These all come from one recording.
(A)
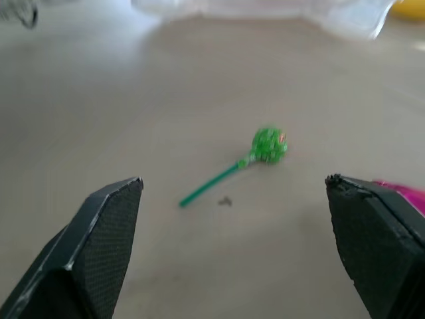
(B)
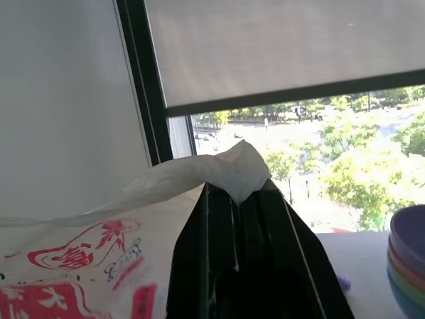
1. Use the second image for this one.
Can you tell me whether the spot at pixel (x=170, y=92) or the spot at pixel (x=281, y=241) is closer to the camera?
That would be the spot at pixel (x=281, y=241).
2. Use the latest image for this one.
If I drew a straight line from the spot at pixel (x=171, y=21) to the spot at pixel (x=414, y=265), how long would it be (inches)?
roughly 26.8 inches
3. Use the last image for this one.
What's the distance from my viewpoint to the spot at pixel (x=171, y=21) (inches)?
The spot at pixel (x=171, y=21) sits about 27.2 inches away.
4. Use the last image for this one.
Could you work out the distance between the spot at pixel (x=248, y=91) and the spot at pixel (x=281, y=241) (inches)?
They're about 26.9 inches apart.
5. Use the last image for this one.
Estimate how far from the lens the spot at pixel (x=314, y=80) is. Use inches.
About 26.4 inches from the camera.
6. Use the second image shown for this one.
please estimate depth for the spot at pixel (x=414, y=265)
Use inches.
Depth: 10.7 inches.
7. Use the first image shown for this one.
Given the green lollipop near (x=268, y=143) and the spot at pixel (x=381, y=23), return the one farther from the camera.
I think the spot at pixel (x=381, y=23).
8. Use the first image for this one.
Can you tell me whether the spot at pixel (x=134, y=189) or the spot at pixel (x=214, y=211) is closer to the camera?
The spot at pixel (x=134, y=189) is closest.
